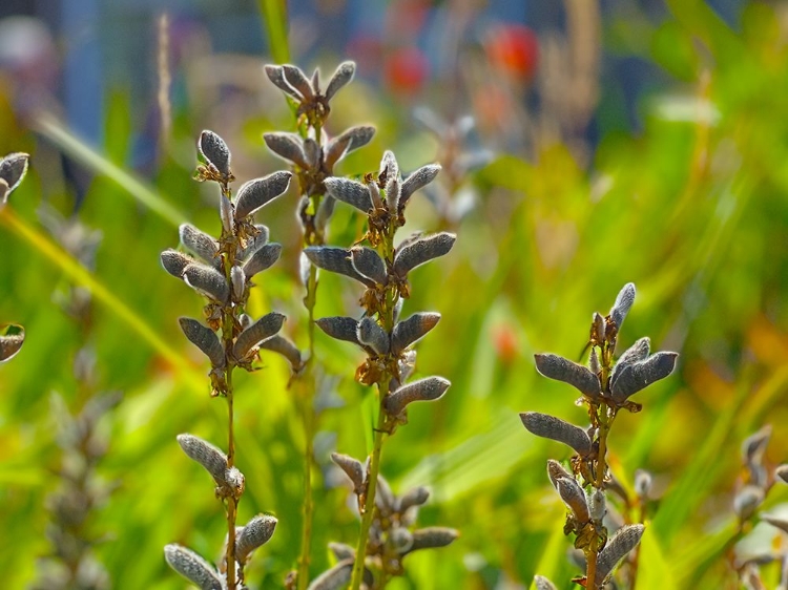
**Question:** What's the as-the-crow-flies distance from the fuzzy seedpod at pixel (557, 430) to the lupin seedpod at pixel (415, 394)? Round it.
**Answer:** roughly 6 cm

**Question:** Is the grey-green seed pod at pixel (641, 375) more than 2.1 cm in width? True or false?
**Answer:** false

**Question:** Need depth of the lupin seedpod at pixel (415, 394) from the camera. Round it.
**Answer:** roughly 62 cm

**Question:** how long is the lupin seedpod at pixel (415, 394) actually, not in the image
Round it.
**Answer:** roughly 3 cm

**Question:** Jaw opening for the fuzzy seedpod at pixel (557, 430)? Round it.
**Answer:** roughly 1 cm

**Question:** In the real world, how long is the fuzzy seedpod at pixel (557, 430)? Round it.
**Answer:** roughly 3 cm

